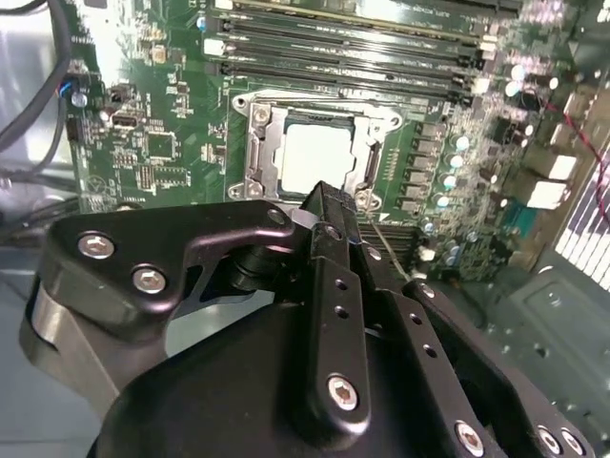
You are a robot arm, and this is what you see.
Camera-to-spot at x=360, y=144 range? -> It's 233 mm away.
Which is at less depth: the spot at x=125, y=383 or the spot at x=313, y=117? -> the spot at x=125, y=383
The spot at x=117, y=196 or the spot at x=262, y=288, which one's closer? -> The spot at x=262, y=288 sits closer.
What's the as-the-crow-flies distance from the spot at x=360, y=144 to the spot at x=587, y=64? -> That's roughly 145 mm.
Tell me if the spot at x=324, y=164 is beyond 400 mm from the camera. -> No
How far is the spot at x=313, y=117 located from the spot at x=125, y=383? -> Roughly 189 mm.
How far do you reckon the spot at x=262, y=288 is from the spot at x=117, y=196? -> Roughly 167 mm in a straight line.
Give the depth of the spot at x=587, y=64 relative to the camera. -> It's about 226 mm away.
